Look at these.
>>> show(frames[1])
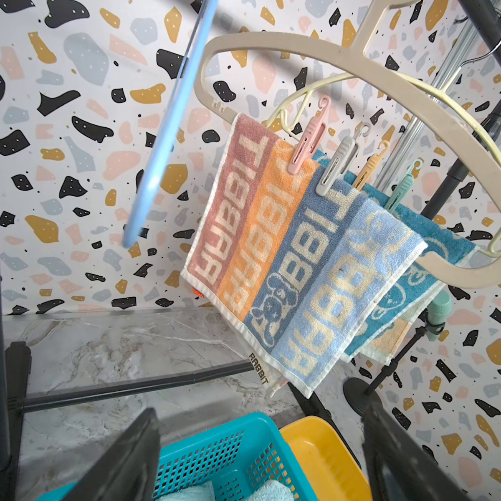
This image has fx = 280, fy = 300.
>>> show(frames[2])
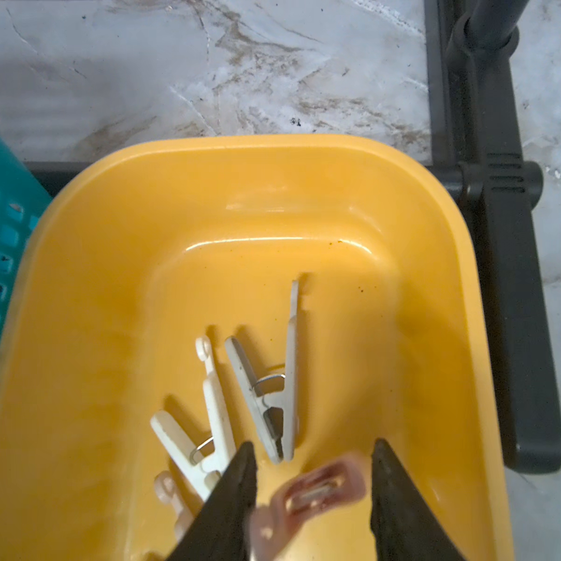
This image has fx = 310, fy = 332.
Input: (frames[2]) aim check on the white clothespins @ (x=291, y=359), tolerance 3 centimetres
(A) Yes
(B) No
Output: A
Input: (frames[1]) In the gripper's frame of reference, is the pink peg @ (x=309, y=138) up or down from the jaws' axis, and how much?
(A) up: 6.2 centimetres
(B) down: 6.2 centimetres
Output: A
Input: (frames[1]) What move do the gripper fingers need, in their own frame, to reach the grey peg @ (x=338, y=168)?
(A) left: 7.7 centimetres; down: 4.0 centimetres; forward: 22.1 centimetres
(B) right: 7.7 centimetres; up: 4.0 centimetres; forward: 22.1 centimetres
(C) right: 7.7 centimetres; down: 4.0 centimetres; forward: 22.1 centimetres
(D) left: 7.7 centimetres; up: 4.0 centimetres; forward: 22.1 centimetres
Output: B
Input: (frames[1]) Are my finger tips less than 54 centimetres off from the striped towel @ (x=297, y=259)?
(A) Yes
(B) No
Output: A
